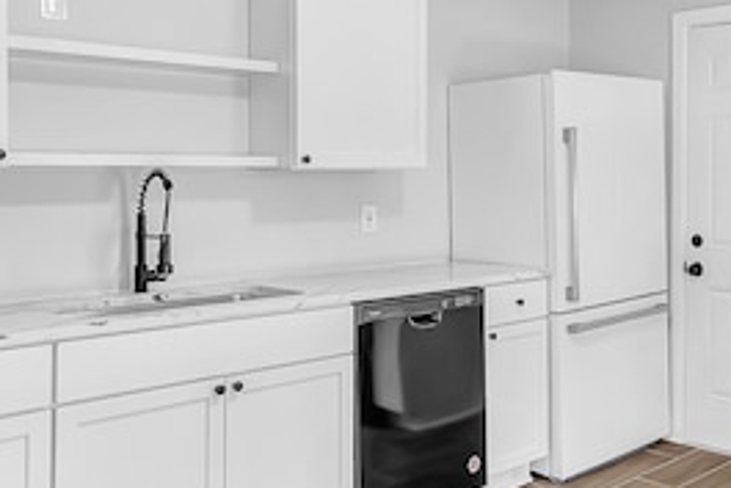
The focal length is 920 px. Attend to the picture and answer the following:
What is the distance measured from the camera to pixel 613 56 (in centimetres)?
449

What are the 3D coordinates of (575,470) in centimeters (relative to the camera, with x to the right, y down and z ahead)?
(92, 98, 398)

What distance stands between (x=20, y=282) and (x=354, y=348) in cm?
106

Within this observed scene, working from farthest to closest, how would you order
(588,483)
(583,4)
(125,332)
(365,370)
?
(583,4)
(588,483)
(365,370)
(125,332)

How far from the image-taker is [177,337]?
291 cm

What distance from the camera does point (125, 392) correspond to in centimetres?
283

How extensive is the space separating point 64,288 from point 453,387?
1381 mm

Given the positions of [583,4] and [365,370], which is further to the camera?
[583,4]

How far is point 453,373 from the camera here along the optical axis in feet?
11.7

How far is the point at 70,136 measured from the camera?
129 inches

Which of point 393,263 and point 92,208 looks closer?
point 92,208

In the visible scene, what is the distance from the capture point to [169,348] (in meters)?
2.90

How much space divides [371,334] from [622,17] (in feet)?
7.29

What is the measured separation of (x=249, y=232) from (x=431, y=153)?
98 cm

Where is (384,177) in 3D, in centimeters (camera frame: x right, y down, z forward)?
(10, -29, 404)

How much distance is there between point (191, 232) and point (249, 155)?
348mm

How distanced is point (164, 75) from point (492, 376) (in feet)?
5.51

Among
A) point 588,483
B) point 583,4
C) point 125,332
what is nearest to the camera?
point 125,332

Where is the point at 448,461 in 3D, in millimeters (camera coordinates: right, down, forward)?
(331, 825, 3589)

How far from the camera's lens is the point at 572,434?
396 cm

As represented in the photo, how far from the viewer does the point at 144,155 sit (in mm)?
3171

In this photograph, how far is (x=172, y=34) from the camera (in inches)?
136
